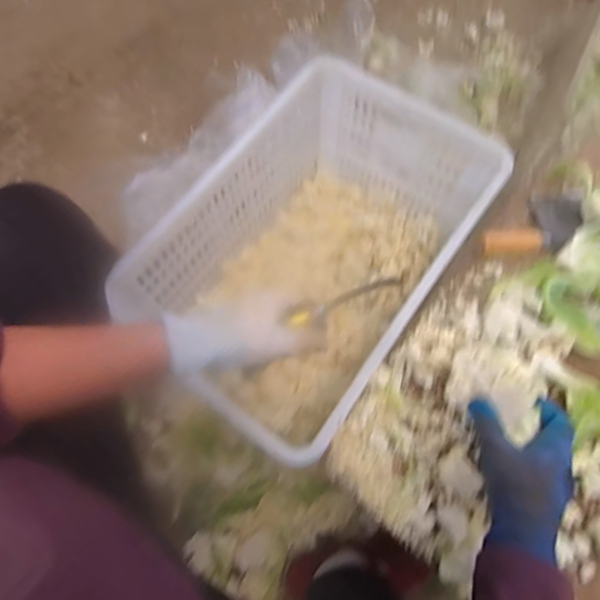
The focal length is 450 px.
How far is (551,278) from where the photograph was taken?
0.59 metres

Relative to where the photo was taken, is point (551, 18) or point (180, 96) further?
point (551, 18)

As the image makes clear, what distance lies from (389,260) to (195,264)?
362mm

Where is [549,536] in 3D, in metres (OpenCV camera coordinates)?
(0.203, 0.192, 0.376)

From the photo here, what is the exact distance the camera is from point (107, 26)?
44.24 inches

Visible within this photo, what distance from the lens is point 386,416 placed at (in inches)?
21.37

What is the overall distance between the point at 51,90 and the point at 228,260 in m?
0.69

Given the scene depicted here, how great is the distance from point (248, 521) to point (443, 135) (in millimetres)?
685

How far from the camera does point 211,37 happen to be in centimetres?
113.9

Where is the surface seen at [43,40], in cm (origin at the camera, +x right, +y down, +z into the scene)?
(-64.9, -65.7, 108.8)

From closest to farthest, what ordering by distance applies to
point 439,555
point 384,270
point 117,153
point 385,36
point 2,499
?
point 2,499 < point 439,555 < point 384,270 < point 117,153 < point 385,36

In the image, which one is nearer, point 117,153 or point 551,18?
point 117,153

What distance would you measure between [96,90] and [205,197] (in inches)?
26.35

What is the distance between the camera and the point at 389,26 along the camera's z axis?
1125mm

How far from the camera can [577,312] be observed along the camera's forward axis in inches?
23.41

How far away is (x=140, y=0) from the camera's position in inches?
45.14

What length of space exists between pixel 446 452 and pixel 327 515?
0.982 feet

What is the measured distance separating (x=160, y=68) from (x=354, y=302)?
77.4 cm

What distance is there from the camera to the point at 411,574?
0.69 meters

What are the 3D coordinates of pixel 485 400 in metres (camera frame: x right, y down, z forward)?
(0.187, 0.101, 0.456)

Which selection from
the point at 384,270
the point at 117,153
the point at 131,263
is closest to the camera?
the point at 131,263

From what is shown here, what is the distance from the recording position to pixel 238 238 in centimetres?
82.1
